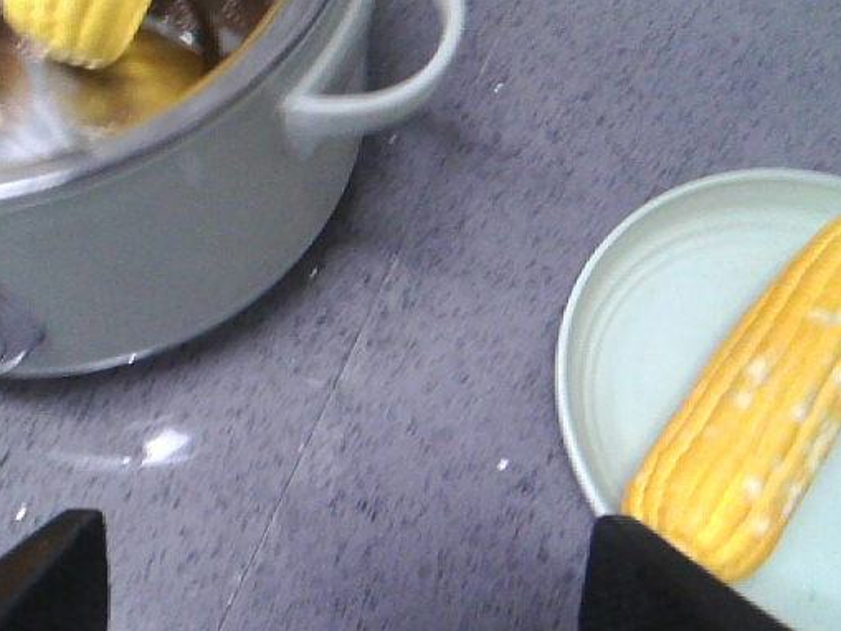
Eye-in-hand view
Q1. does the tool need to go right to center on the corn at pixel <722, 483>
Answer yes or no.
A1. Yes.

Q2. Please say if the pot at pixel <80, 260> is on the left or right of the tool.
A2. Left, as far as I can tell.

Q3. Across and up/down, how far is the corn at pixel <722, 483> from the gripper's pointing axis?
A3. The gripper should go 0.117 m to the right and 0.057 m down.

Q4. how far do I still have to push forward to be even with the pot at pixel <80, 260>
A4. Estimated 0.122 m.

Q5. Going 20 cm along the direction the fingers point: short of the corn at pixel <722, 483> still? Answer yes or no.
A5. No.

